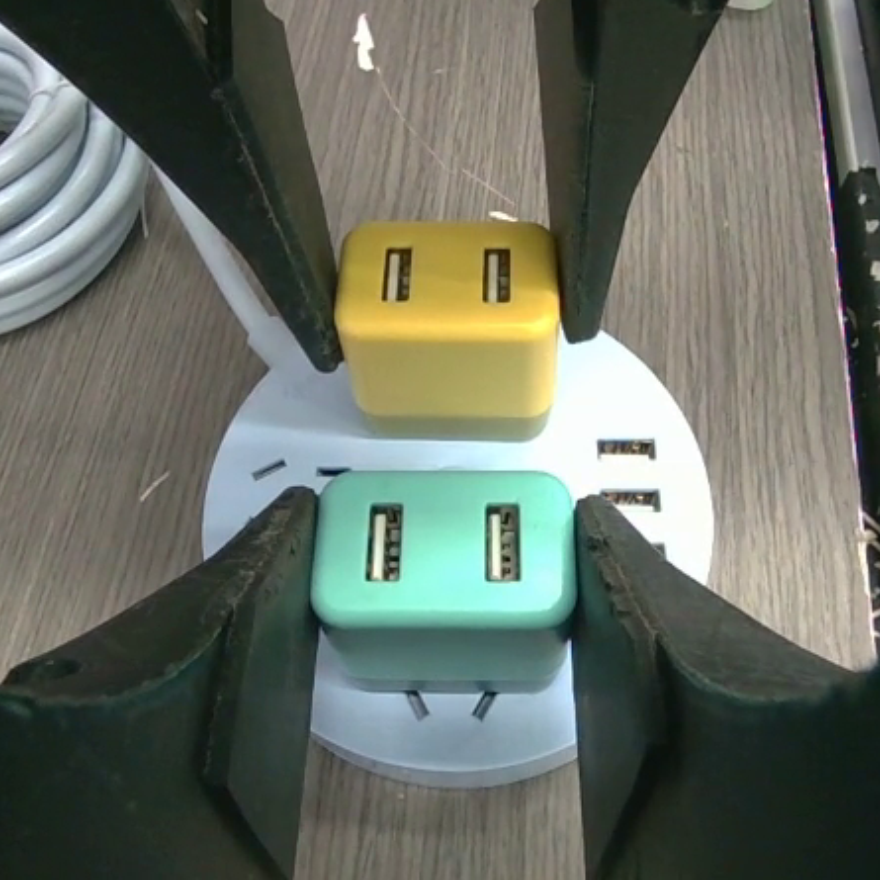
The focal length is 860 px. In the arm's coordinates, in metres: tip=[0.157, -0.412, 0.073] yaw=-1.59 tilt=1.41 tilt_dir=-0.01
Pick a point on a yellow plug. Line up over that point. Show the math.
Yellow plug: pixel (445, 285)
Spot straight below the gripper: (440, 513)
Offset right in the picture ≈ 0.002 m
Offset up in the picture ≈ 0.031 m
Picture right, in the arm's axes = (cos(yaw), sin(yaw)) = (cos(-1.59), sin(-1.59)) = (-0.019, -1.000)
Picture up, in the arm's axes = (-sin(yaw), cos(yaw)) = (1.000, -0.019)
Move = offset right * picture right + offset up * picture up = 0.002 * (-0.019, -1.000) + 0.031 * (1.000, -0.019) = (0.031, -0.003) m
Target = tip + move = (0.157, -0.412) + (0.031, -0.003) = (0.188, -0.415) m
Distance to move = sqrt(0.031^2 + (-0.003)^2) = 0.031 m
Lined up before moving (within 0.02 m)? 0.031 >= 0.02, so no
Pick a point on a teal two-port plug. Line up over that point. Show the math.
Teal two-port plug: pixel (445, 572)
Spot straight below the gripper: (440, 513)
Offset right in the picture ≈ 0.002 m
Offset up in the picture ≈ -0.017 m
Picture right, in the arm's axes = (cos(yaw), sin(yaw)) = (cos(-1.59), sin(-1.59)) = (-0.019, -1.000)
Picture up, in the arm's axes = (-sin(yaw), cos(yaw)) = (1.000, -0.019)
Move = offset right * picture right + offset up * picture up = 0.002 * (-0.019, -1.000) + (-0.017) * (1.000, -0.019) = (-0.017, -0.002) m
Target = tip + move = (0.157, -0.412) + (-0.017, -0.002) = (0.140, -0.414) m
Distance to move = sqrt((-0.017)^2 + (-0.002)^2) = 0.017 m
Lined up before moving (within 0.02 m)? 0.017 < 0.02, so yes
